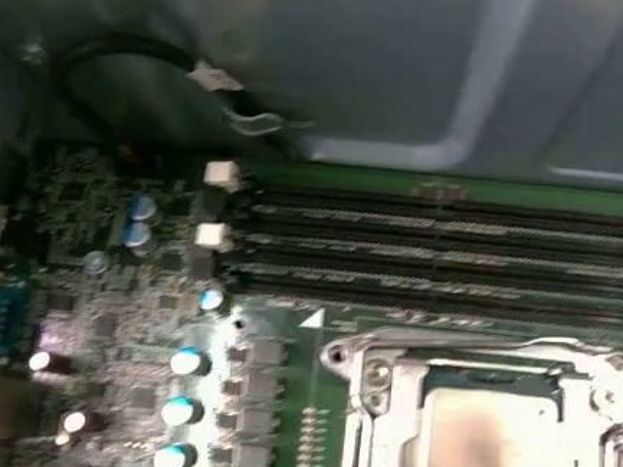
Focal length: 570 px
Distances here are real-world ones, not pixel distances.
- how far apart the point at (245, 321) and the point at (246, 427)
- 3.4 centimetres.
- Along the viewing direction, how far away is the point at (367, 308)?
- 17.8 centimetres.
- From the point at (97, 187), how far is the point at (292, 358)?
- 8.9 centimetres.
